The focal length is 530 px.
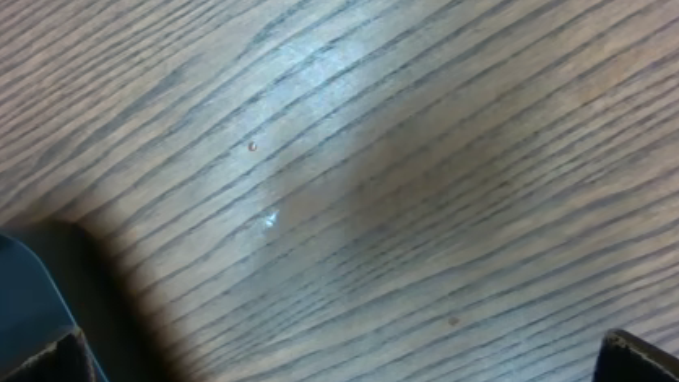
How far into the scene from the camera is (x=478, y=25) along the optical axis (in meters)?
0.199

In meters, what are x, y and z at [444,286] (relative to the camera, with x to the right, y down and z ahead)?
(0.043, 0.039, 0.219)

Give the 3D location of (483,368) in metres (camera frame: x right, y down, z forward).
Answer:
(0.060, 0.074, 0.224)

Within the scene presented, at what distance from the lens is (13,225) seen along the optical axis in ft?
0.746

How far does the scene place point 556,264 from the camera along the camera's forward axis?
0.214m

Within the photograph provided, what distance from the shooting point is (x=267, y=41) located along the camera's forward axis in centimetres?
20.6

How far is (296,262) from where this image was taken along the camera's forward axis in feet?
0.726

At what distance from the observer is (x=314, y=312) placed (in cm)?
22.5

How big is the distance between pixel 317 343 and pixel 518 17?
0.155 metres

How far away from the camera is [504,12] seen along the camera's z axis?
19.7 centimetres

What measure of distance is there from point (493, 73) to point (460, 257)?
0.074 meters

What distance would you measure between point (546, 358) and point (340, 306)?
3.47 inches

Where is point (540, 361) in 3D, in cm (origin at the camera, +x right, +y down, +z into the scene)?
(8.3, 7.1, 22.2)

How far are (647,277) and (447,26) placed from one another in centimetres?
12.8

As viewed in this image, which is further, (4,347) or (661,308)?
(4,347)

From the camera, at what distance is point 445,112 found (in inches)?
8.10

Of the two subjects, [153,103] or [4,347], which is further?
[4,347]

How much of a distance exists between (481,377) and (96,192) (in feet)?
0.590

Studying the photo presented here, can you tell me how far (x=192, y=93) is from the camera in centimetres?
21.1

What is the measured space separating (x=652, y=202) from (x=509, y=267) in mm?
61

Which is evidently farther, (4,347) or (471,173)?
(4,347)
